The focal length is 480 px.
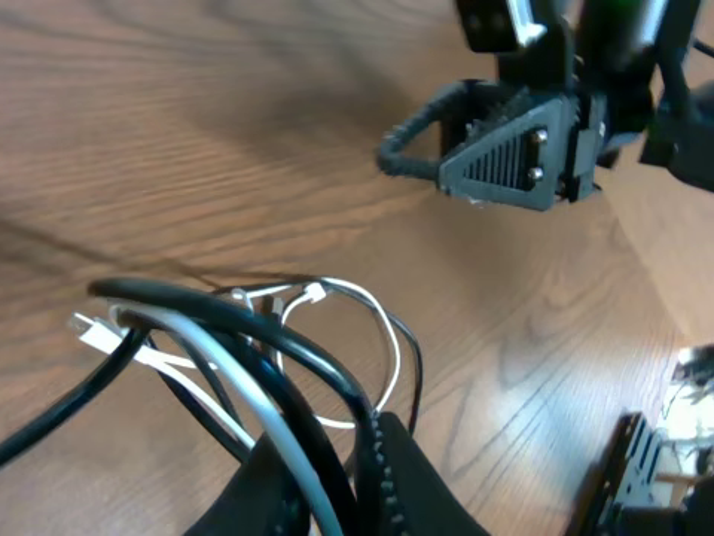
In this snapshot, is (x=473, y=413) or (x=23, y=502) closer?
(x=23, y=502)

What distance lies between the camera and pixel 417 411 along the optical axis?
432 millimetres

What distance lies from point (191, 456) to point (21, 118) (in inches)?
9.46

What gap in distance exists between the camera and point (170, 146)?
0.362 m

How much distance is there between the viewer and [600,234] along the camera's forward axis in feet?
2.822

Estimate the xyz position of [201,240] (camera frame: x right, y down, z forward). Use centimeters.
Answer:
(-11.5, -2.0, 35.2)

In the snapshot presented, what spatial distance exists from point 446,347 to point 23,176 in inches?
15.08

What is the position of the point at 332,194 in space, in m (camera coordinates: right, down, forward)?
(-0.024, -0.070, 0.459)

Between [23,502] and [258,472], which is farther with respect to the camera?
[23,502]

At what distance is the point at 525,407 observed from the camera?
0.542 m

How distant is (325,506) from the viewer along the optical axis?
0.073 meters

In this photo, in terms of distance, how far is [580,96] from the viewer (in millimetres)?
273

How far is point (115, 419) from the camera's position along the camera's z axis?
275mm

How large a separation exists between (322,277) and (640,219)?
2.496 ft

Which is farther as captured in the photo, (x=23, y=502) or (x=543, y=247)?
(x=543, y=247)

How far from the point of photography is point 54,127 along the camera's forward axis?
1.014 feet

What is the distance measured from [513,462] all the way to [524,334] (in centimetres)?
15.7
